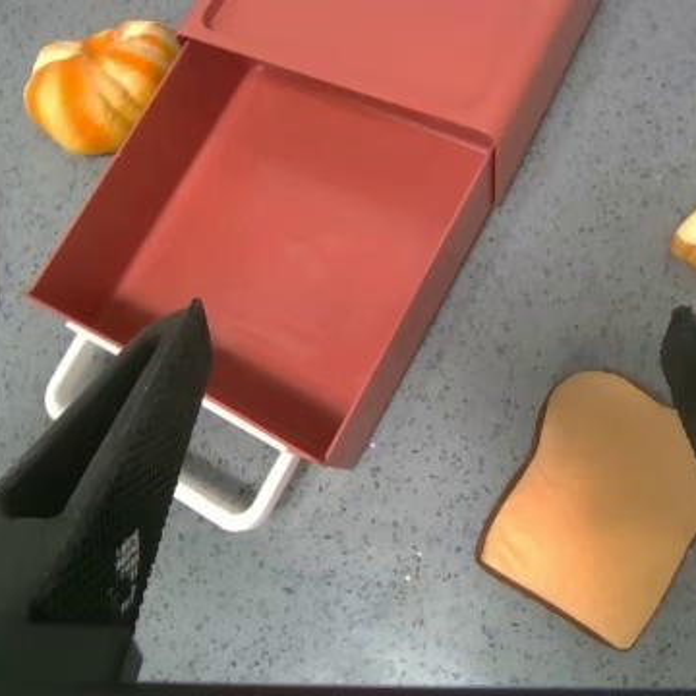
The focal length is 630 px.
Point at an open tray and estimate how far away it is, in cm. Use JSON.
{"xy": [273, 229], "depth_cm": 39.3}
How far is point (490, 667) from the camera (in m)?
0.31
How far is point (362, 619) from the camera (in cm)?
32.4
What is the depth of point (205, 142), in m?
0.41
